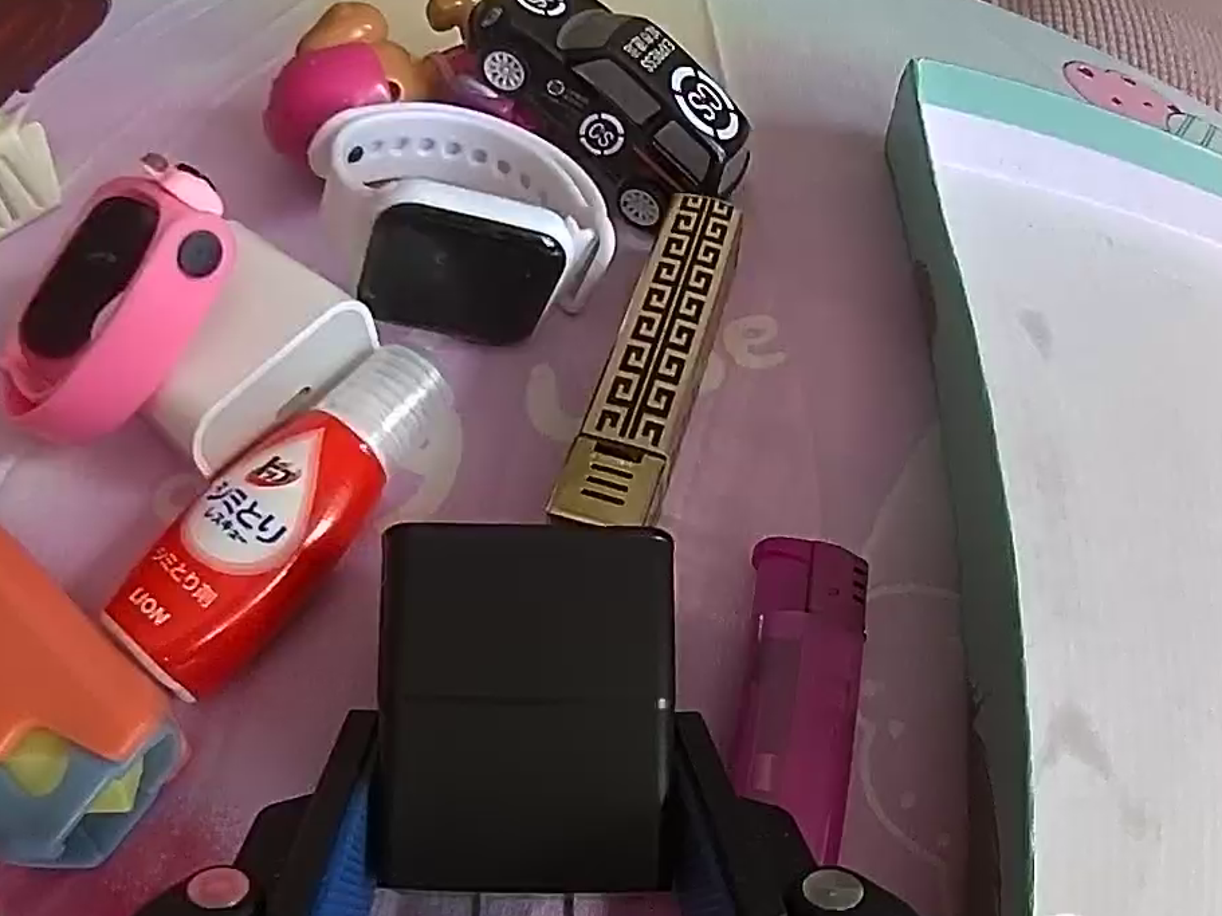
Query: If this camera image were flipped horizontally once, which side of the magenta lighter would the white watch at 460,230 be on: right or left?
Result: Right.
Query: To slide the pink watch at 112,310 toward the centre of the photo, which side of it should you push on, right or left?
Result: Left.
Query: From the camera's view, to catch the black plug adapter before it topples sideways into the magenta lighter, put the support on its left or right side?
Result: Right.
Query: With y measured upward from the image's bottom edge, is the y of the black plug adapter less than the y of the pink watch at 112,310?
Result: Yes.
